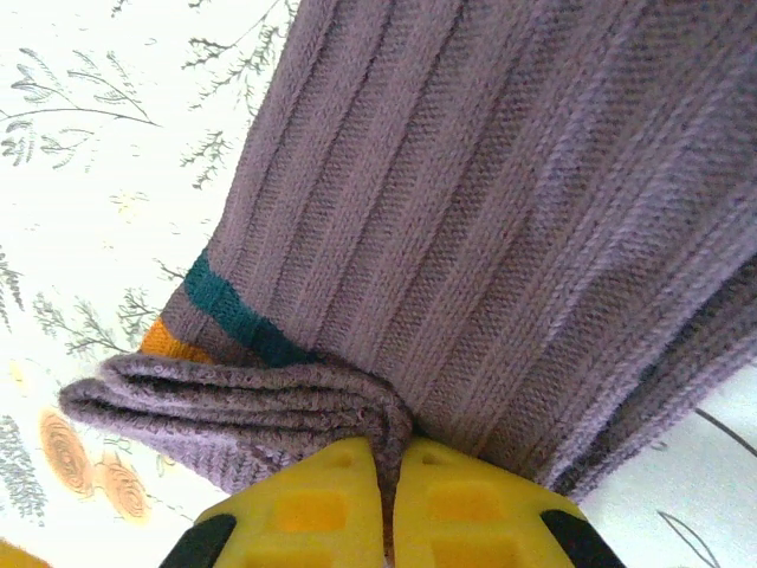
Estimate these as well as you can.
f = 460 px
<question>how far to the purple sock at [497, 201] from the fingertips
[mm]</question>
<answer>Right now, the purple sock at [497, 201] is 56 millimeters from the gripper tips.</answer>
